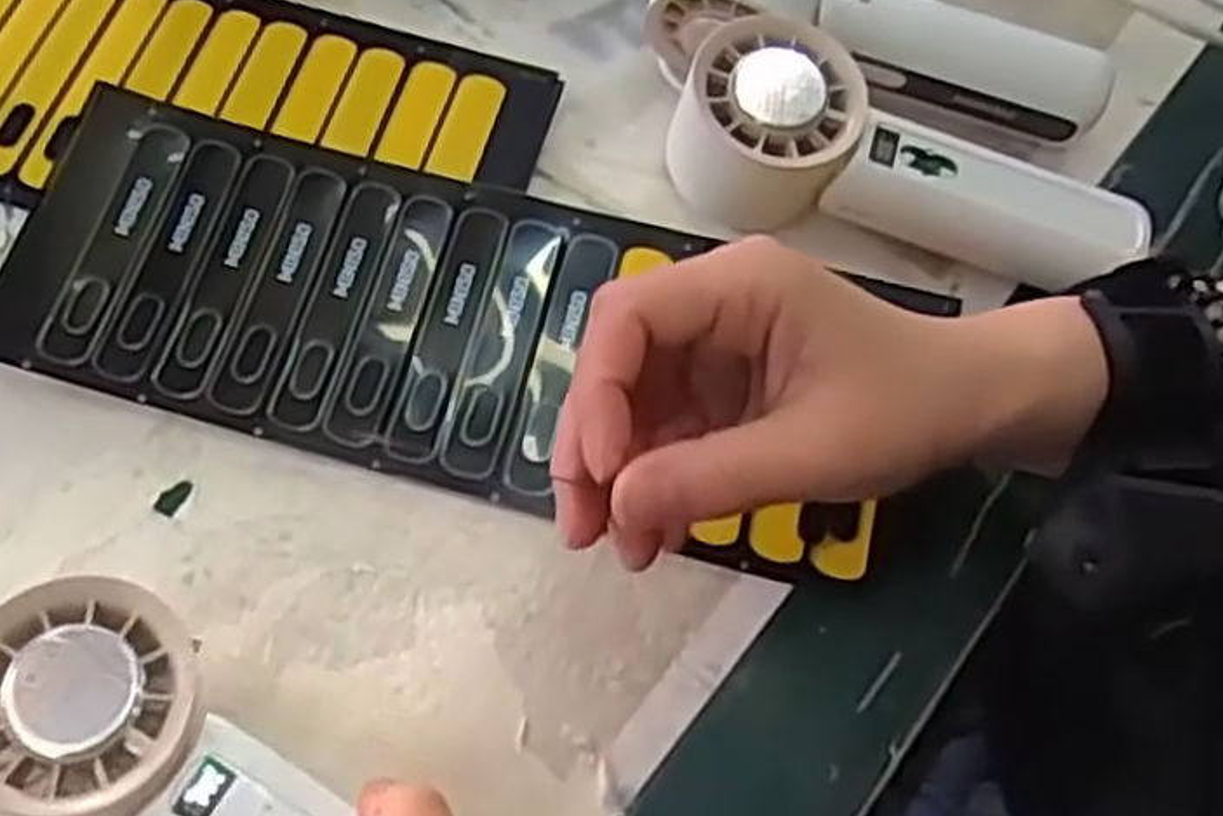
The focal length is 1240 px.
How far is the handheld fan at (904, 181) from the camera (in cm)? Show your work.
Edge pixels: (667, 129), (1150, 221)
True size ≈ 15.7 cm
Apparent size = √((1150 - 667)² + (221 - 129)²) = 492 px
Distance from the camera = focal length × true size / apparent size = 1240 × 15.7 / 492 = 39.6 cm
